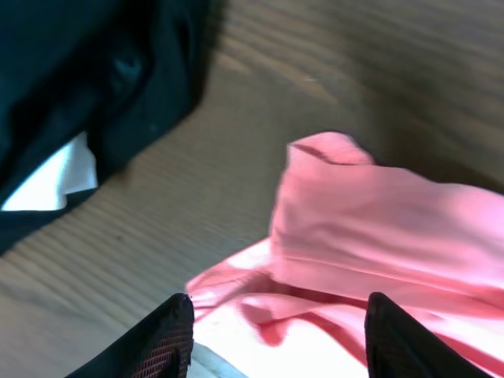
### which way to slide the black fabric at 58,68 so it lines up with the gripper, left or right in the photo? Format: JSON
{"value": "right"}

### Tell me: which way should the gripper move sideways to line up with the pink cloth at 487,267, left or right? Format: JSON
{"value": "right"}

### Is a 100 mm forward movement of the gripper going to undershoot the pink cloth at 487,267 with the fingertips? Format: JSON
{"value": false}

### Ignoring horizontal offset, is the black fabric at 58,68 down or up from the pink cloth at 487,267 in the frame? Format: JSON
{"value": "up"}

